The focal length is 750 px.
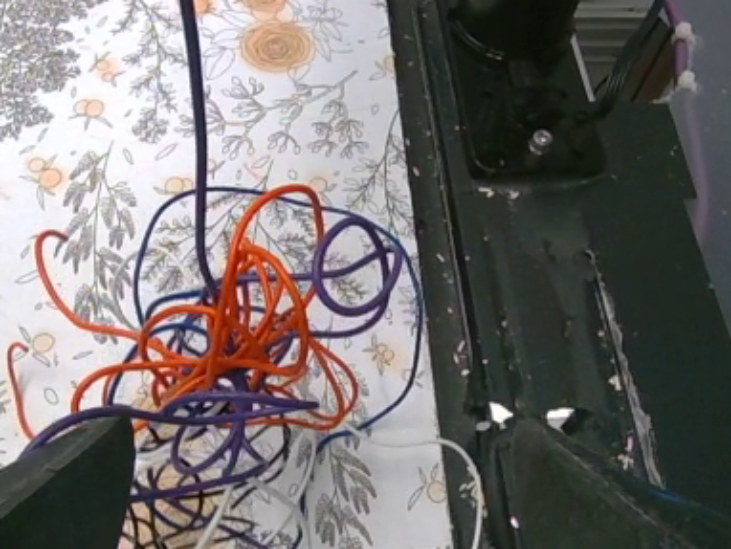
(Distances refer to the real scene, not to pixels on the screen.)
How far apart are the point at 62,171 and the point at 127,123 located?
42 millimetres

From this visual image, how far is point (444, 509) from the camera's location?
29.5 centimetres

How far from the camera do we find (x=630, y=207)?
0.39 m

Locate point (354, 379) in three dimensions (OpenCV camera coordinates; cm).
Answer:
(-0.5, 4.5, 32.1)

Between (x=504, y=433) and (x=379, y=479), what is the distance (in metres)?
0.06

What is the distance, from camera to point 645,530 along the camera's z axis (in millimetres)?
88

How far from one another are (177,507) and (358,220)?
0.16 meters

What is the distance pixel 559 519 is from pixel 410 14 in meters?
0.38

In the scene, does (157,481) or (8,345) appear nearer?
(157,481)

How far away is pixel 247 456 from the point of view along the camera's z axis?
11.73 inches

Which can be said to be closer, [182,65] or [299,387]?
[299,387]

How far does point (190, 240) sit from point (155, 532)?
0.445 ft

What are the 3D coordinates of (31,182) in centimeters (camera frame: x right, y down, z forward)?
(-16.1, -4.4, 35.8)

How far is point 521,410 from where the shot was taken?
1.069ft

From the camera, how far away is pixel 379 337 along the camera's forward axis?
33.3 centimetres

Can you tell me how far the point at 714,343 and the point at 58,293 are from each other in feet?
0.98

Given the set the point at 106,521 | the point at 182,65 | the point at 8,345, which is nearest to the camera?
the point at 106,521

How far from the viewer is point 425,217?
37.4 centimetres

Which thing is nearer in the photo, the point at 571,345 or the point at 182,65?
the point at 571,345

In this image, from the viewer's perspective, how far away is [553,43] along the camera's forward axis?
41.4cm

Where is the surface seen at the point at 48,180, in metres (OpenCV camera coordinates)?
(-0.153, -0.045, 0.360)

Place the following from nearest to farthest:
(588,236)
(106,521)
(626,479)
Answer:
(626,479), (106,521), (588,236)

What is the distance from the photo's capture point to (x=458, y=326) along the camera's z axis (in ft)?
1.13
